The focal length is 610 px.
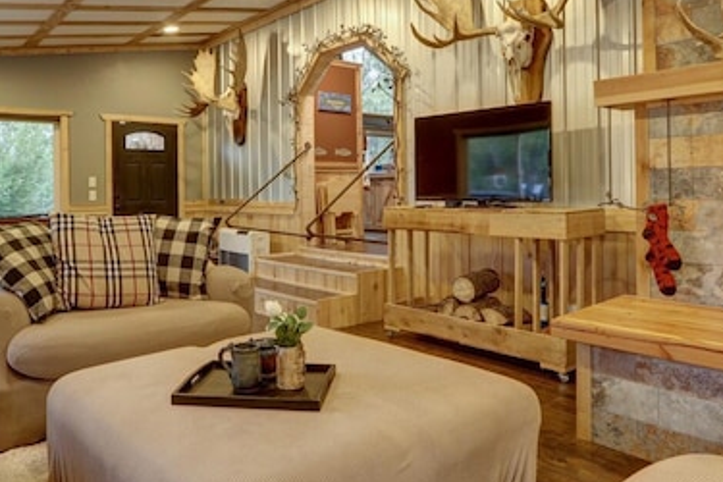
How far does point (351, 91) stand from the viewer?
7.97m

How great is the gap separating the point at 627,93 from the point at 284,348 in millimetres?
2065

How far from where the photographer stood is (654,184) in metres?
3.02

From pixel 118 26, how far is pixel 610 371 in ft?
19.1

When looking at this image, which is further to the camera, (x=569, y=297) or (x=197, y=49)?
(x=197, y=49)

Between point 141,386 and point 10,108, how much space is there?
6026 millimetres

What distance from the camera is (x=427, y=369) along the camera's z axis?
2.11 meters

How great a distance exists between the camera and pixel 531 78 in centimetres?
411

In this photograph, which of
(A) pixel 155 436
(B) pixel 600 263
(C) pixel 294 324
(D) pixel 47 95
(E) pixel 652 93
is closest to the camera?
(A) pixel 155 436

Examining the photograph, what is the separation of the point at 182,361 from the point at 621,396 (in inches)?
71.7

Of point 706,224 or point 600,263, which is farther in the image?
point 600,263

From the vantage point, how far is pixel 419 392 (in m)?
1.90

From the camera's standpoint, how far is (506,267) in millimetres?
4418

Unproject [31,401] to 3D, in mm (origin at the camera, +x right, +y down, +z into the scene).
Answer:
(-1403, 679, 2560)

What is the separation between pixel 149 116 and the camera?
25.0ft

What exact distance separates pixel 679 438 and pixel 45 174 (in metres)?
6.97

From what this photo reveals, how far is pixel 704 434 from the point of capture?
2502 mm

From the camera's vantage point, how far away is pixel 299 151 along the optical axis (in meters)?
6.45

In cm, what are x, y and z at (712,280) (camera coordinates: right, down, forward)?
(156, 17, 287)

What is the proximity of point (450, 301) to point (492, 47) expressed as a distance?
1864 mm

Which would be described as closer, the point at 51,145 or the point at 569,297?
the point at 569,297

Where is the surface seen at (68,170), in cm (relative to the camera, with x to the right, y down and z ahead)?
(-353, -85, 707)

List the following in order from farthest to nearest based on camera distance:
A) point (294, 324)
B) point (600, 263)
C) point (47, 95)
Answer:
1. point (47, 95)
2. point (600, 263)
3. point (294, 324)
